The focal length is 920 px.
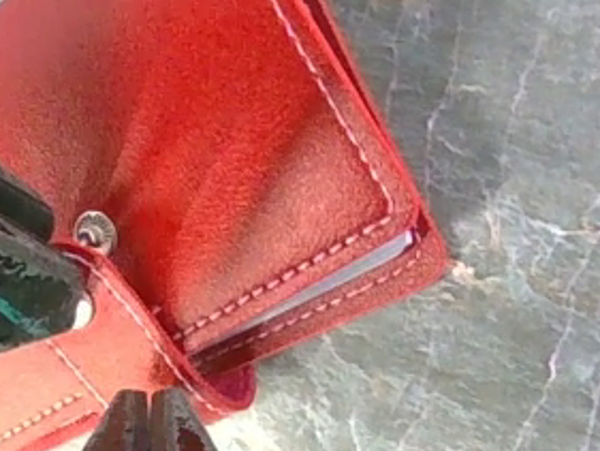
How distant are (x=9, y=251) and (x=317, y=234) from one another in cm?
4.6

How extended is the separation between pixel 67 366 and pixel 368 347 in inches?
2.11

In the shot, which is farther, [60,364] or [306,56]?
[60,364]

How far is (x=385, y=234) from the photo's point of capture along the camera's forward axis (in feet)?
0.454

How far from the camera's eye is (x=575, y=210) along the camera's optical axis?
14.5 centimetres

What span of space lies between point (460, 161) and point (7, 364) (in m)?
0.089

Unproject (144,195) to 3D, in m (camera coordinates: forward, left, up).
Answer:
(0.153, 0.026, 0.005)

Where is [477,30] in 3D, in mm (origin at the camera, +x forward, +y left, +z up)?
(147, -26, 29)

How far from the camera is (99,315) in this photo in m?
0.156

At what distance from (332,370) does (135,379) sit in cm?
3.5

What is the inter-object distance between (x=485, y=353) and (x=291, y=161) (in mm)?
45

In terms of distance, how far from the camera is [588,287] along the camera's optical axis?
0.479 feet

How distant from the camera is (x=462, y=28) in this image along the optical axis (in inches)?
5.81

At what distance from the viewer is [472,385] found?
155 millimetres

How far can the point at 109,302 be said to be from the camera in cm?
15.5

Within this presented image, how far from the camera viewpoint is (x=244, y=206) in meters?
0.147

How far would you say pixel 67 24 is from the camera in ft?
0.517

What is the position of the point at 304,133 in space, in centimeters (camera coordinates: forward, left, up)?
(14.2, 0.0, 1.4)

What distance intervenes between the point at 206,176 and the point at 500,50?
0.048 meters

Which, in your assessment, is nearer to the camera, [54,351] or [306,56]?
[306,56]
